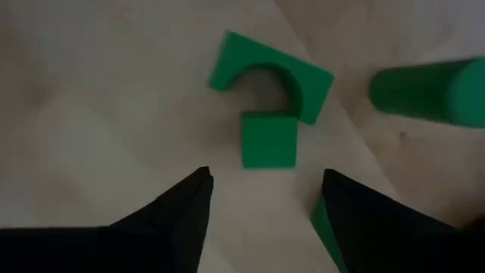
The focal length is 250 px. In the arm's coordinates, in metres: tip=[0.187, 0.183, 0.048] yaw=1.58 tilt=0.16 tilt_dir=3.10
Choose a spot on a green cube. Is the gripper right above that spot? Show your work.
Green cube: pixel (268, 139)
Spot straight below the gripper: (263, 163)
Gap right in the picture ≈ 0.002 m
Gap up in the picture ≈ 0.013 m
Picture right, in the arm's axes = (cos(yaw), sin(yaw)) = (cos(1.58), sin(1.58)) = (-0.009, 1.000)
Picture up, in the arm's axes = (-sin(yaw), cos(yaw)) = (-1.000, -0.009)
Move = gap right · picture right + gap up · picture up = 0.002 · (-0.009, 1.000) + 0.013 · (-1.000, -0.009) = (-0.013, 0.002) m
Target = tip + move = (0.187, 0.183) + (-0.013, 0.002) = (0.174, 0.185) m
Distance to move = √((-0.013)² + 0.002²) = 0.013 m
Lined up (within 0.02 m)? 0.013 < 0.02, so yes
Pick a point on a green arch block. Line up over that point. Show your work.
Green arch block: pixel (279, 60)
Spot straight below the gripper: (263, 163)
Gap right in the picture ≈ 0.006 m
Gap up in the picture ≈ 0.053 m
Picture right, in the arm's axes = (cos(yaw), sin(yaw)) = (cos(1.58), sin(1.58)) = (-0.009, 1.000)
Picture up, in the arm's axes = (-sin(yaw), cos(yaw)) = (-1.000, -0.009)
Move = gap right · picture right + gap up · picture up = 0.006 · (-0.009, 1.000) + 0.053 · (-1.000, -0.009) = (-0.053, 0.006) m
Target = tip + move = (0.187, 0.183) + (-0.053, 0.006) = (0.134, 0.189) m
Distance to move = √((-0.053)² + 0.006²) = 0.053 m
Already lined up (within 0.02 m)? 0.053 ≥ 0.02, so no
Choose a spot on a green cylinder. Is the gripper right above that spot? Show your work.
Green cylinder: pixel (428, 92)
Spot straight below the gripper: (263, 163)
Gap right in the picture ≈ 0.072 m
Gap up in the picture ≈ 0.038 m
Picture right, in the arm's axes = (cos(yaw), sin(yaw)) = (cos(1.58), sin(1.58)) = (-0.009, 1.000)
Picture up, in the arm's axes = (-sin(yaw), cos(yaw)) = (-1.000, -0.009)
Move = gap right · picture right + gap up · picture up = 0.072 · (-0.009, 1.000) + 0.038 · (-1.000, -0.009) = (-0.039, 0.072) m
Target = tip + move = (0.187, 0.183) + (-0.039, 0.072) = (0.148, 0.255) m
Distance to move = √((-0.039)² + 0.072²) = 0.082 m
Lined up (within 0.02 m)? 0.082 ≥ 0.02, so no
